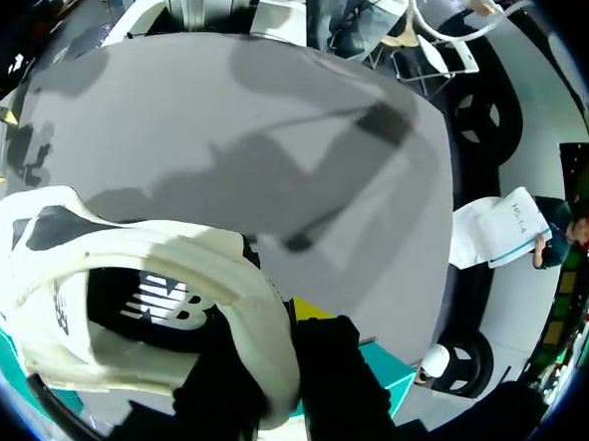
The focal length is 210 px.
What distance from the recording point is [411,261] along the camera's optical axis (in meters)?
0.421

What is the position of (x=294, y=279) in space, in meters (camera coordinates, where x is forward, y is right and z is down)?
(0.332, 0.000, 0.095)

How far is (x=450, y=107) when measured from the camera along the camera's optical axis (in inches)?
66.09

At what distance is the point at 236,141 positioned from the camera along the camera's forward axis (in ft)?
0.986

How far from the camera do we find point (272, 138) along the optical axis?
31.8cm

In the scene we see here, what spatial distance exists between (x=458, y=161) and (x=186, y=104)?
96.15 inches

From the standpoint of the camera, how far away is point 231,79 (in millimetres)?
293

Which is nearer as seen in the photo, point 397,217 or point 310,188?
point 310,188

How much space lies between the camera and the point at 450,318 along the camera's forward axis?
1725 millimetres

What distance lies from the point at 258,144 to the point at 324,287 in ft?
0.852

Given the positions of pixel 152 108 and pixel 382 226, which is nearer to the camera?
pixel 152 108

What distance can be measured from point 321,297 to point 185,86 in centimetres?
43.5

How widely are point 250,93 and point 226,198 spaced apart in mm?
186

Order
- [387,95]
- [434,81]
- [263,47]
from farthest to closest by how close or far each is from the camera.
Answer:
1. [434,81]
2. [387,95]
3. [263,47]

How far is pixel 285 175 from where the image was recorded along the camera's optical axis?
325 mm

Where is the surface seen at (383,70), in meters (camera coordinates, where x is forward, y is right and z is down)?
(1.371, 0.783, -1.306)

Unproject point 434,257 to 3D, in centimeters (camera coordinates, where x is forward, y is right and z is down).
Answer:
(45.3, 36.1, 9.5)

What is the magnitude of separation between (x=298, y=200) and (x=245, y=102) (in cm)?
18.8

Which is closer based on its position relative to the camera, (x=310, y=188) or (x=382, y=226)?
(x=310, y=188)

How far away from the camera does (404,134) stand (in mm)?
412

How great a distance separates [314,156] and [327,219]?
107 millimetres

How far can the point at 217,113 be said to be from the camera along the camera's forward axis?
0.289 m

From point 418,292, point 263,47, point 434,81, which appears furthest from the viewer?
point 434,81
